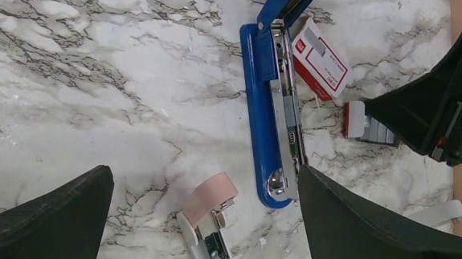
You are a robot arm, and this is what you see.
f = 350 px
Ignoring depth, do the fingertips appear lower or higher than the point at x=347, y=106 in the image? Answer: Lower.
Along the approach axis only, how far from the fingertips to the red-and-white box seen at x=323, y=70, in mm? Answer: 149 millimeters.
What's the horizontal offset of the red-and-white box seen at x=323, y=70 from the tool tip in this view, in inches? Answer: 3.8 inches to the right.
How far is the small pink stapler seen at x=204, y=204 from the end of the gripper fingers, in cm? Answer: 5.5 centimeters.
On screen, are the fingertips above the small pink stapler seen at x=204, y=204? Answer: Yes.
